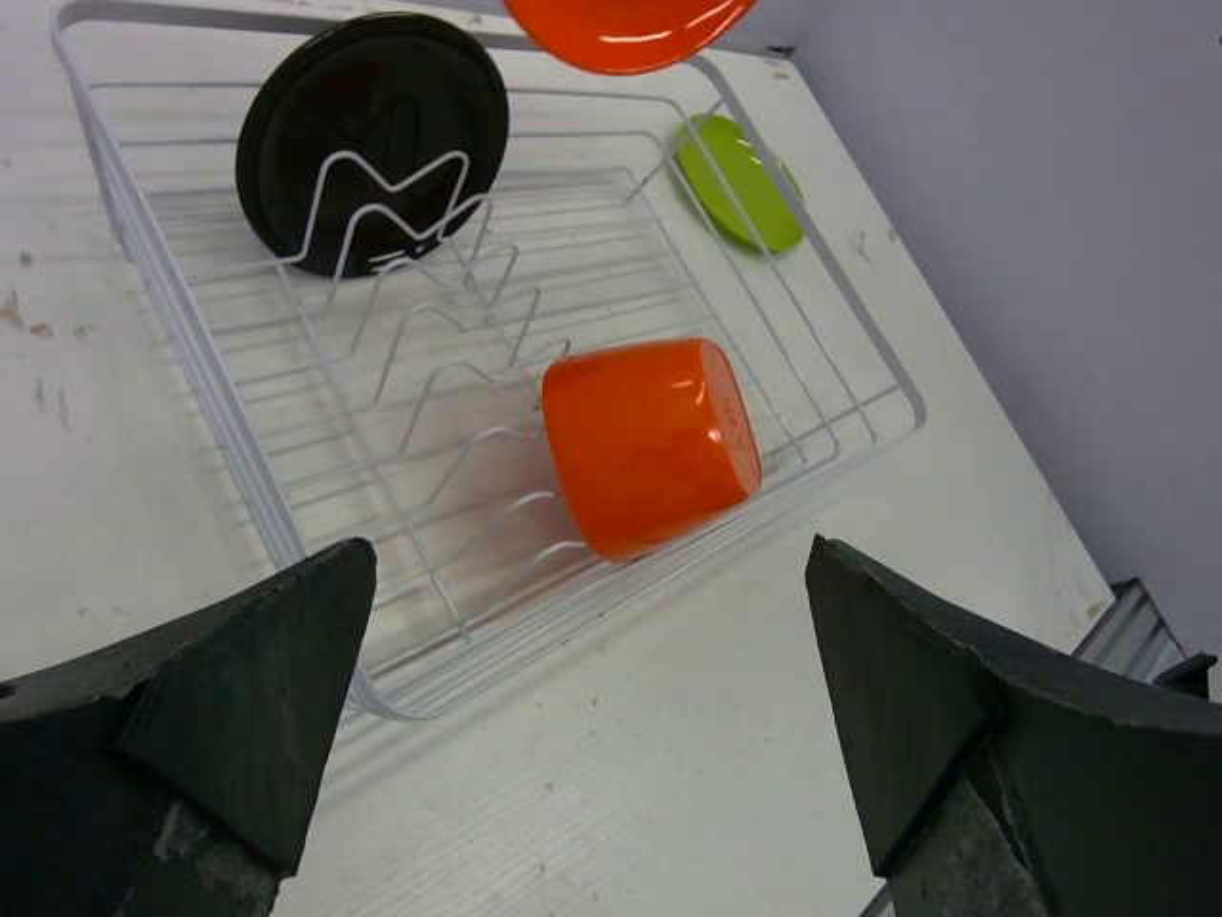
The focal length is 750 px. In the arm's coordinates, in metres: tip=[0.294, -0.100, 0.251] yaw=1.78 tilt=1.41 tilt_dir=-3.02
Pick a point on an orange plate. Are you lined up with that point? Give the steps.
Orange plate: at (604, 37)
Where the gripper would land if lowered vertically: (323, 764)
Error right in the image ~ 0.017 m
Error up in the image ~ 0.258 m
Image right, in the arm's axes = (cos(yaw), sin(yaw)) = (cos(1.78), sin(1.78)) = (-0.208, 0.978)
Image up, in the arm's axes = (-sin(yaw), cos(yaw)) = (-0.978, -0.208)
Move = error right * image right + error up * image up = 0.017 * (-0.208, 0.978) + 0.258 * (-0.978, -0.208) = (-0.256, -0.037) m
New position = tip + move = (0.294, -0.100) + (-0.256, -0.037) = (0.038, -0.137) m
Distance to move = sqrt((-0.256)**2 + (-0.037)**2) = 0.259 m
Lined up (within 0.02 m)? 0.259 >= 0.02, so no
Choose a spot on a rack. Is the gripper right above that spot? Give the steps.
Rack: at (371, 402)
Where the gripper would land if lowered vertically: (323, 764)
Error right in the image ~ -0.013 m, after correcting for the viewing angle (in raw pixels, the point is right of the landing spot)
Error up in the image ~ 0.185 m
Image right, in the arm's axes = (cos(yaw), sin(yaw)) = (cos(1.78), sin(1.78)) = (-0.208, 0.978)
Image up, in the arm's axes = (-sin(yaw), cos(yaw)) = (-0.978, -0.208)
Move = error right * image right + error up * image up = -0.013 * (-0.208, 0.978) + 0.185 * (-0.978, -0.208) = (-0.178, -0.051) m
New position = tip + move = (0.294, -0.100) + (-0.178, -0.051) = (0.116, -0.151) m
Distance to move = sqrt((-0.178)**2 + (-0.051)**2) = 0.185 m
Lined up (within 0.02 m)? 0.185 >= 0.02, so no
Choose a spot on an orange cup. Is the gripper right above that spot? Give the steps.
Orange cup: at (652, 438)
Where the gripper would land if lowered vertically: (323, 764)
Error right in the image ~ 0.093 m
Error up in the image ~ 0.131 m
Image right, in the arm's axes = (cos(yaw), sin(yaw)) = (cos(1.78), sin(1.78)) = (-0.208, 0.978)
Image up, in the arm's axes = (-sin(yaw), cos(yaw)) = (-0.978, -0.208)
Move = error right * image right + error up * image up = 0.093 * (-0.208, 0.978) + 0.131 * (-0.978, -0.208) = (-0.147, 0.064) m
New position = tip + move = (0.294, -0.100) + (-0.147, 0.064) = (0.147, -0.036) m
Distance to move = sqrt((-0.147)**2 + 0.064**2) = 0.160 m
Lined up (within 0.02 m)? 0.160 >= 0.02, so no
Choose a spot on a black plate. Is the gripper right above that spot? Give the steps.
Black plate: at (401, 90)
Where the gripper would land if lowered vertically: (323, 764)
Error right in the image ~ -0.048 m, after correcting for the viewing angle (in raw pixels, the point is right of the landing spot)
Error up in the image ~ 0.285 m
Image right, in the arm's axes = (cos(yaw), sin(yaw)) = (cos(1.78), sin(1.78)) = (-0.208, 0.978)
Image up, in the arm's axes = (-sin(yaw), cos(yaw)) = (-0.978, -0.208)
Move = error right * image right + error up * image up = -0.048 * (-0.208, 0.978) + 0.285 * (-0.978, -0.208) = (-0.269, -0.106) m
New position = tip + move = (0.294, -0.100) + (-0.269, -0.106) = (0.025, -0.206) m
Distance to move = sqrt((-0.269)**2 + (-0.106)**2) = 0.289 m
Lined up (within 0.02 m)? 0.289 >= 0.02, so no
